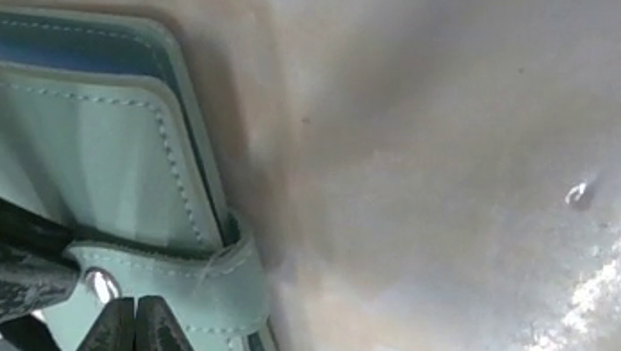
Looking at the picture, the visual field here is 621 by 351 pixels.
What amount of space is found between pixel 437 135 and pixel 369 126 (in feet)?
0.035

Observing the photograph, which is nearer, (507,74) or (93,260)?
(507,74)

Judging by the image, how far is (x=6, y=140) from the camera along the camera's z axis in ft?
0.475

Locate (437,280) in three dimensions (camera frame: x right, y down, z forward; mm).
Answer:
(21, 18, 140)

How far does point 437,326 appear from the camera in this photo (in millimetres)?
149

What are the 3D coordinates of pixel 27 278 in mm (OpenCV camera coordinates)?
(-55, 20, 144)

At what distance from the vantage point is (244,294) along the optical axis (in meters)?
0.154

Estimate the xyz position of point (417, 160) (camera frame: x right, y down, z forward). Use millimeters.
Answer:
(16, -2, 125)

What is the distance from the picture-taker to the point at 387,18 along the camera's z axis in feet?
0.361

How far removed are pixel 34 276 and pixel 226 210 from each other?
0.040m

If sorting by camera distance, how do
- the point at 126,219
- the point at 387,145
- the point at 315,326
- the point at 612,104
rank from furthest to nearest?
1. the point at 315,326
2. the point at 126,219
3. the point at 387,145
4. the point at 612,104

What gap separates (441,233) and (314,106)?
0.030 m

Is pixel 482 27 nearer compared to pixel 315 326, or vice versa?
pixel 482 27

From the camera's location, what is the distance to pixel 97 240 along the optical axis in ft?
0.510

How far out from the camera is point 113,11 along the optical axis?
13.4 cm

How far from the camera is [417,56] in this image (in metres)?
0.112

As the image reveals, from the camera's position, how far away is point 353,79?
0.392ft

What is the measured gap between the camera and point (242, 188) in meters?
0.150

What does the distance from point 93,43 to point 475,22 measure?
6.4cm

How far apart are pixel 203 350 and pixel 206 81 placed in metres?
0.064

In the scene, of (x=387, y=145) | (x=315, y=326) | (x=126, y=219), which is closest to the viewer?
(x=387, y=145)

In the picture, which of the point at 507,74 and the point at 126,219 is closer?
the point at 507,74

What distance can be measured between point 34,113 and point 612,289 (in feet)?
0.324
